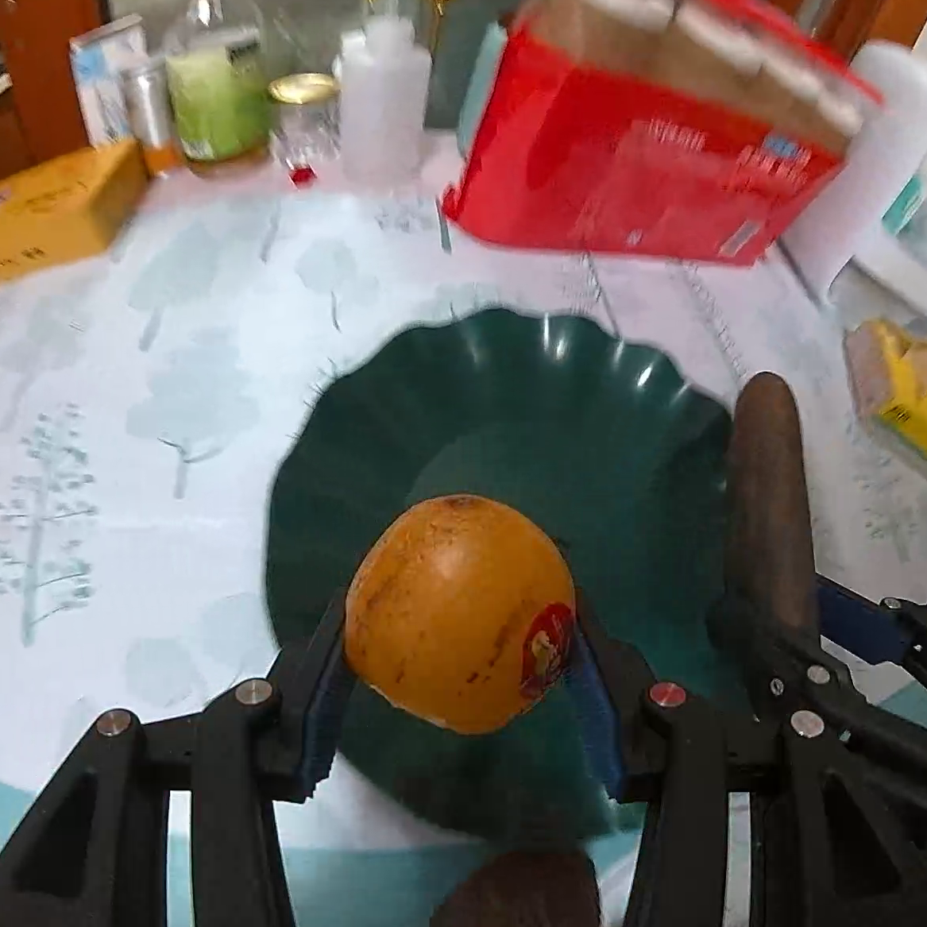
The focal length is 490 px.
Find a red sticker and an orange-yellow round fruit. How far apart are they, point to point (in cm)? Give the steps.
Red sticker: pixel (546, 646), depth ≈ 8.4 cm
Orange-yellow round fruit: pixel (462, 600), depth ≈ 7.7 cm
Difference in the image plane ≈ 1.9 cm
Depth difference = 8.4 - 7.7 = 0.7 cm
Total distance = sqrt(difference in the image plane^2 + depth difference^2) = sqrt(1.9^2 + 0.7^2) = 2.0 cm
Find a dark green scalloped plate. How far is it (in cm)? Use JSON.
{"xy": [550, 417], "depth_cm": 23.5}
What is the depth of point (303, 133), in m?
0.288
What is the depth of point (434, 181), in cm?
32.1
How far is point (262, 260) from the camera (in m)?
0.263
